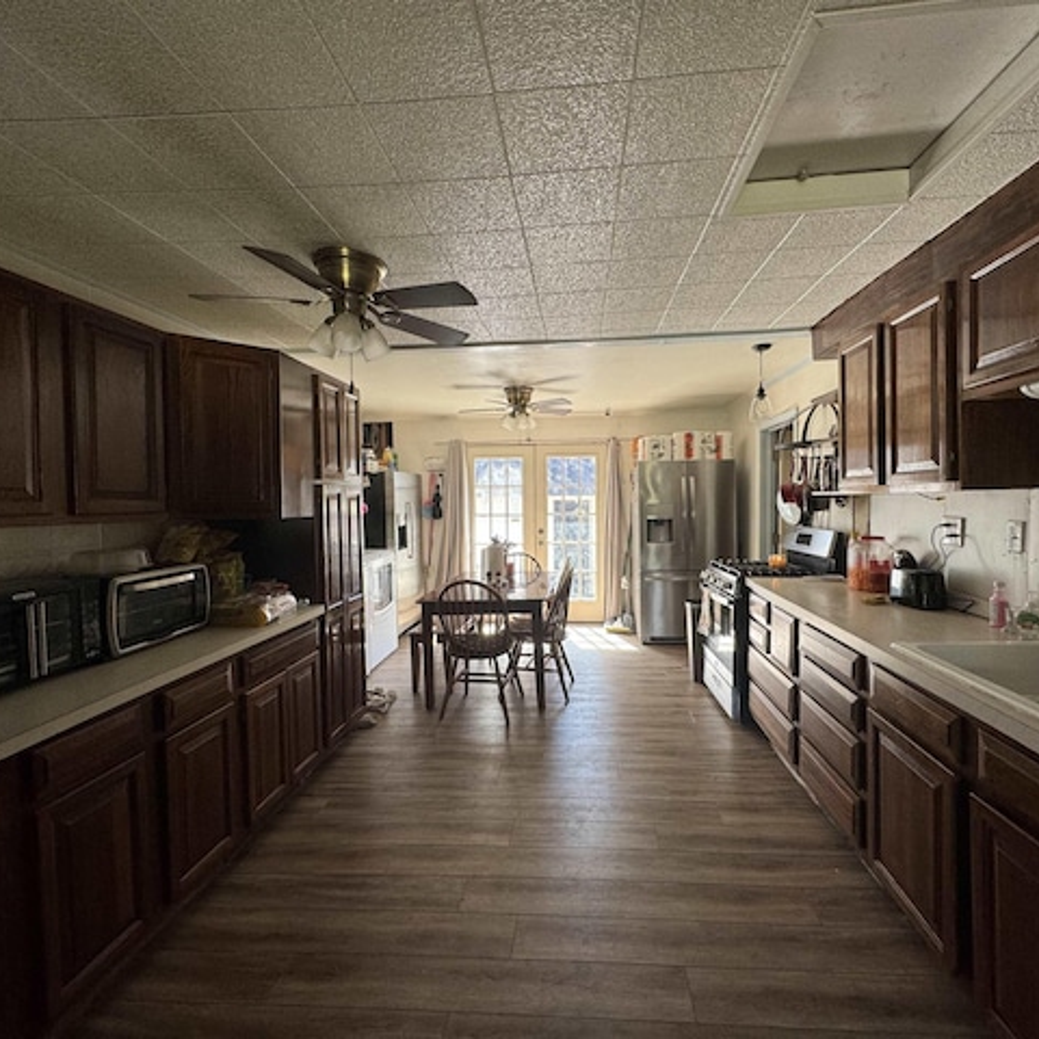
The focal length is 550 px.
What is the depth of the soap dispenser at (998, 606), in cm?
199.0
